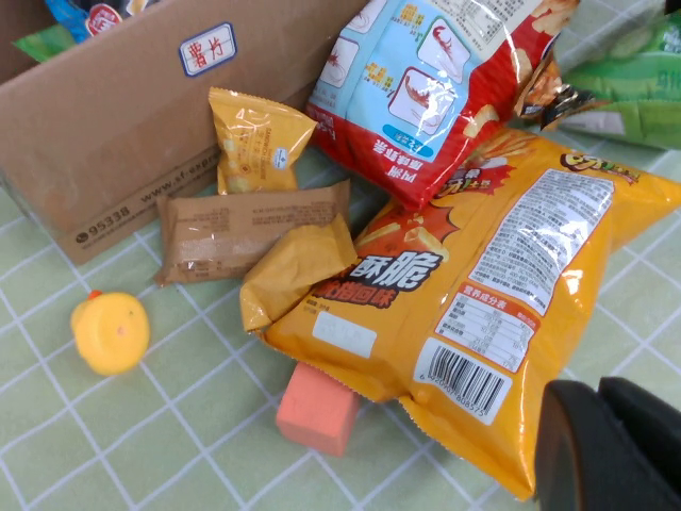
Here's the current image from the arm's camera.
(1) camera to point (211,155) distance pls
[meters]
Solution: 0.461 meters
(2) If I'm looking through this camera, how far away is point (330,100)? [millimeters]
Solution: 438 millimeters
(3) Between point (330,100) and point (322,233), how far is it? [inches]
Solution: 3.9 inches
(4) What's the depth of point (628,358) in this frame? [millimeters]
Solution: 384 millimeters
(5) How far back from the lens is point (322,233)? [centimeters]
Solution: 40.1 centimeters
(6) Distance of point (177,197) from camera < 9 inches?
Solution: No
